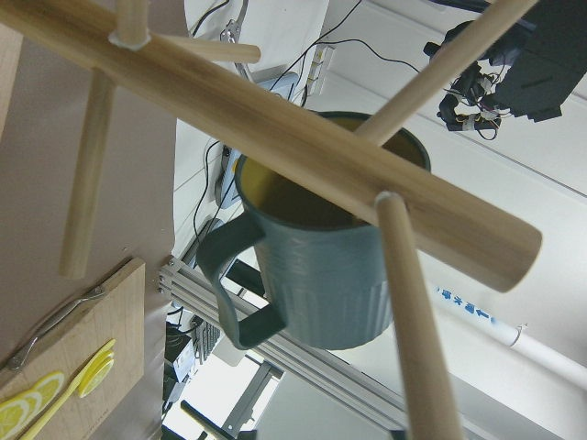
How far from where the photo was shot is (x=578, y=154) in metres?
2.103

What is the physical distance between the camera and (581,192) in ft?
7.182

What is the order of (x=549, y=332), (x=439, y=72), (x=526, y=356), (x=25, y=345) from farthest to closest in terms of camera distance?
(x=549, y=332) → (x=526, y=356) → (x=25, y=345) → (x=439, y=72)

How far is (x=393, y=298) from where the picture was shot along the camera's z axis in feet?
0.364

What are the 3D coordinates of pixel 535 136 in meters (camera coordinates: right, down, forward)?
(1.221, -0.434, 2.148)

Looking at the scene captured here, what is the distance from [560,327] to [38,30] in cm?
312.9

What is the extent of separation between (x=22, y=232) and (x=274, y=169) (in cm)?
28.8

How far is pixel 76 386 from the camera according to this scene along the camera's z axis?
0.519 metres

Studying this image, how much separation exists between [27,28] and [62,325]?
0.373 metres

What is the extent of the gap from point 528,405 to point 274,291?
2.774m

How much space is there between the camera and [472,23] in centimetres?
14.6

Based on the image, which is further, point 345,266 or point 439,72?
point 345,266

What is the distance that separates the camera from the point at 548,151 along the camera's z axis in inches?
85.11

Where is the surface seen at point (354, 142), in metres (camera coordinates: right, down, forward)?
(0.021, -0.027, 0.144)

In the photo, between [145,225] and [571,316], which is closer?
[145,225]

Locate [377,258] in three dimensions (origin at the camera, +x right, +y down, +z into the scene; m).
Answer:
(0.038, 0.017, 0.195)

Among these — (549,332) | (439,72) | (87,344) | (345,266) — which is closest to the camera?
(439,72)

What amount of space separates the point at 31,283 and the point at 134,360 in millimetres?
338

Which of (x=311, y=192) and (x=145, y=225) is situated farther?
(x=145, y=225)

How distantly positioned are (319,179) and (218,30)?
583 millimetres

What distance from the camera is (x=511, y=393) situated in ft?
8.025

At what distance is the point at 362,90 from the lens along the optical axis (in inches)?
95.69

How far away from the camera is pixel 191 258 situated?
3.220 feet
